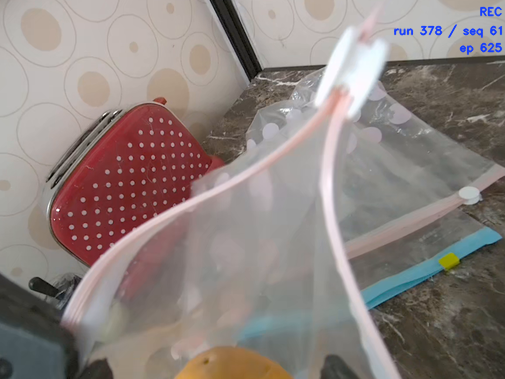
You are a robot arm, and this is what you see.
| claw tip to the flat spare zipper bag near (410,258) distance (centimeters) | 28.3 |
